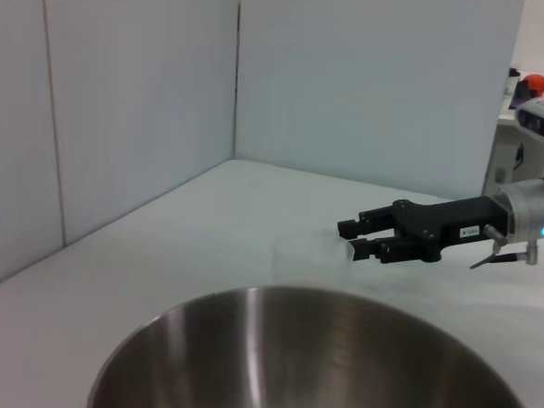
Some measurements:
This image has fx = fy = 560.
1. Depth check: is the cup at (310, 255) in front of the spot at pixel (30, 16) from the camera's point of view? Answer yes or no.
no
2. Depth check: is the spot at pixel (111, 26) in front of the bowl at (310, 357) from the camera's point of view? Answer yes or no.
no
3. Depth check: is the spot at pixel (256, 159) in front of the spot at pixel (319, 223) from the camera's point of view? Answer yes or no.
no
4. Depth check: is the spot at pixel (309, 135) in front of the spot at pixel (157, 204) from the camera's point of view? Answer yes or no.
no
5. Judge whether the spot at pixel (442, 73) lies more than 70 inches away from the camera. Answer yes or no.
no
6. Length of the straight line joining the spot at pixel (309, 135) and the cup at (310, 255)?
about 13.1 inches
